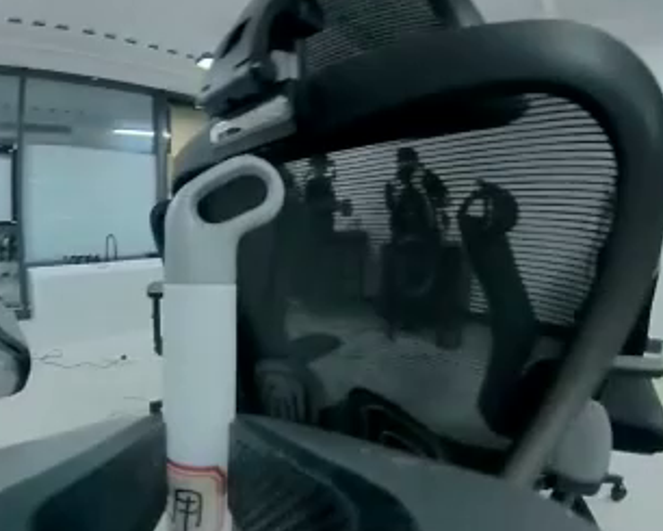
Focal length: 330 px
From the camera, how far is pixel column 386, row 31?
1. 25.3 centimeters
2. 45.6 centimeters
1
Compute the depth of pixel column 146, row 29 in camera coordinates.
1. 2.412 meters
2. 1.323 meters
1
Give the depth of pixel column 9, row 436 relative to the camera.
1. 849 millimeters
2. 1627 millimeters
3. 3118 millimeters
1
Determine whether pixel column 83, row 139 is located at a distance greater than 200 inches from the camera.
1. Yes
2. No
2
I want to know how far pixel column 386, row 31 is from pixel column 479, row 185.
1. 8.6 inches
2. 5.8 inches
2
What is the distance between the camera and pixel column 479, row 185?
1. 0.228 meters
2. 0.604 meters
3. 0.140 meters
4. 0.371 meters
1
